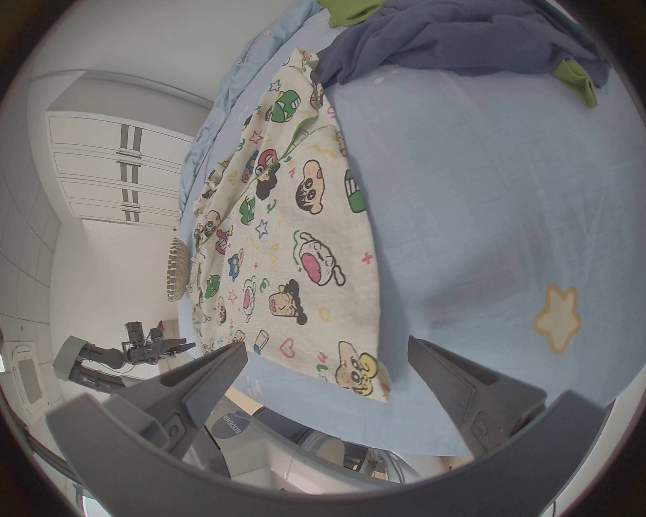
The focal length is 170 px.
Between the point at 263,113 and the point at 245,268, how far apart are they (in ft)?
0.83

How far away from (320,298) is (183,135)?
162.8cm

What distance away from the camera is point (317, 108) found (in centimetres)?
16.1

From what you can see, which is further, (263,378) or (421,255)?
(263,378)

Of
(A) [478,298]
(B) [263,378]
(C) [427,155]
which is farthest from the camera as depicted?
(B) [263,378]

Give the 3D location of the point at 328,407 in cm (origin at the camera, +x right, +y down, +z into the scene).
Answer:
(0.6, 13.9, 13.4)

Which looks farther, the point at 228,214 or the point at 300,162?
the point at 228,214

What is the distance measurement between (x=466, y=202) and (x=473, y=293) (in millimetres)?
52

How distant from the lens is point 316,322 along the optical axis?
15.0 cm

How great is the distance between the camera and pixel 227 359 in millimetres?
70

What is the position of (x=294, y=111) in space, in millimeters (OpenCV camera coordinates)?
(-36, -192, 184)

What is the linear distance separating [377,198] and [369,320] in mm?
87

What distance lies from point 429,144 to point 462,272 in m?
0.09

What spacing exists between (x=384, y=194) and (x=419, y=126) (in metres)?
0.06

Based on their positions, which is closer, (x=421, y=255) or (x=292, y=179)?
(x=421, y=255)

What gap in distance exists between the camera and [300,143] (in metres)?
0.17

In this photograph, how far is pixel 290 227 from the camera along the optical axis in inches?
7.14

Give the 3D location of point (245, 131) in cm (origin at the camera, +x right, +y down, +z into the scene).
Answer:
(-12.3, -20.5, 22.8)

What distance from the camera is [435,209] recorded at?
0.09m

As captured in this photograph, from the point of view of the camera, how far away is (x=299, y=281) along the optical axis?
0.17 metres

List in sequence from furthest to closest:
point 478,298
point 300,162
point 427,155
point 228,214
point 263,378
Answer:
point 228,214 > point 263,378 > point 300,162 > point 427,155 > point 478,298

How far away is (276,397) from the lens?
185 mm

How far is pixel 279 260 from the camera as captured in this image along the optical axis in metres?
0.19
